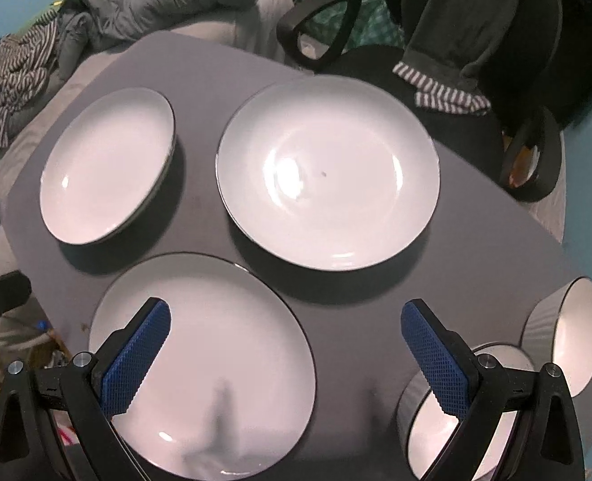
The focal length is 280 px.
Q1. If I'm looking through this camera, how far away is the surface at (x=341, y=61)? I need it in centimeters.
A1. 52.5

Q2. Could you figure out which of the surface at (x=115, y=248) and the surface at (x=68, y=115) is farther away?
A2. surface at (x=68, y=115)

Q3. Guess how far the surface at (x=292, y=324) is from the lens. I need it in centimeters.
A3. 16.6

Q4. Depth reading at the surface at (x=288, y=241)? I need it in centimeters.
A4. 19.1

